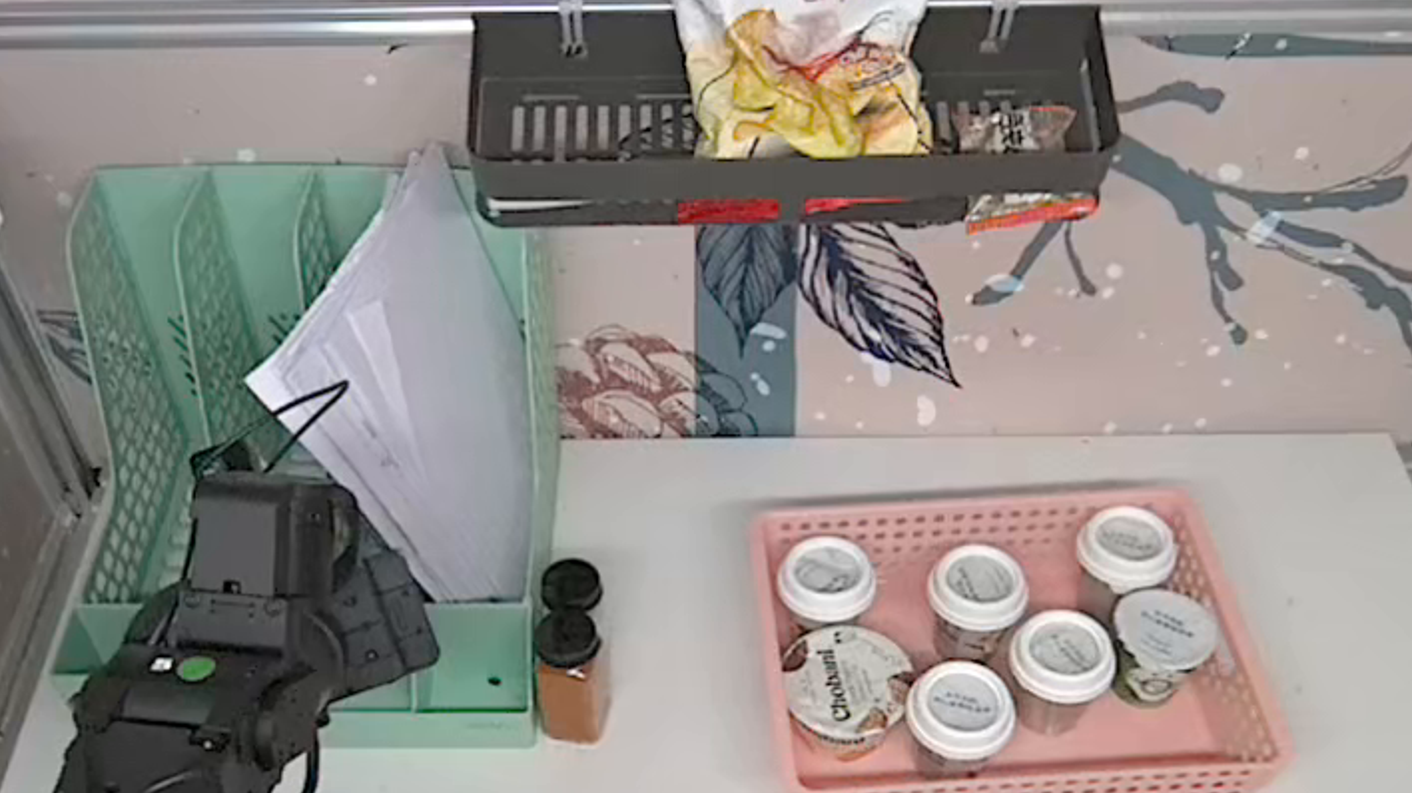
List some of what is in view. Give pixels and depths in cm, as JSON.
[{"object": "brown foil-lid yogurt cup", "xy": [844, 688], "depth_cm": 101.7}, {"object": "green white-lid yogurt cup", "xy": [1163, 634], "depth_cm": 103.4}, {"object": "orange spice jar black lid", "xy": [573, 676], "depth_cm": 100.0}, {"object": "red Chuba cassava chips bag", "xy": [798, 48], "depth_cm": 87.0}, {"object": "green plastic file organizer", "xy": [184, 283], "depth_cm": 102.7}, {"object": "white paper stack", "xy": [405, 363], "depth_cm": 97.2}]
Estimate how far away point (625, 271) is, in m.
1.16
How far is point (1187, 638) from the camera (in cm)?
103.0
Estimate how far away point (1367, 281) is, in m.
1.18
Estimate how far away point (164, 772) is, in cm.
55.4
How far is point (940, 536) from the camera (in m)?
1.11
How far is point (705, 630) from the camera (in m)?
1.13
